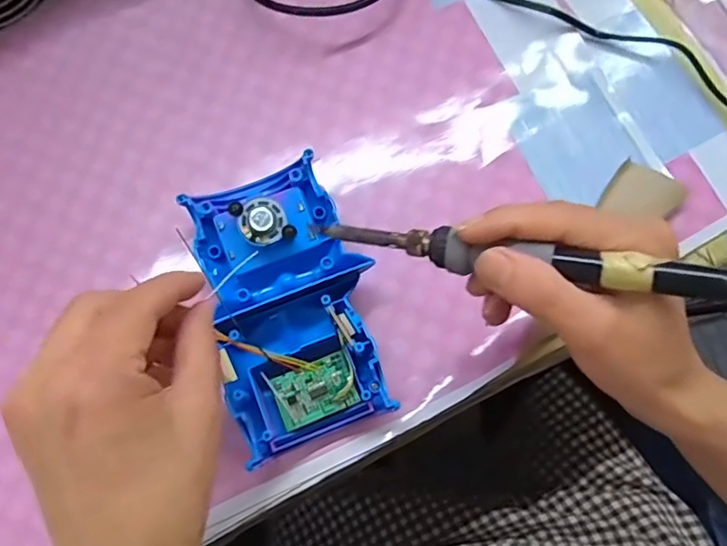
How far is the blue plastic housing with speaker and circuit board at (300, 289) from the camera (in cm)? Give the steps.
Edges: (264, 177), (326, 433)
True size ≈ 14.9 cm
Size in the image = √((326 − 264)² + (433 − 177)²) = 263 px
Focal length ≈ 560 px
Depth = focal length × true size ÷ size in the image = 560 × 14.9 ÷ 263 = 31.7 cm
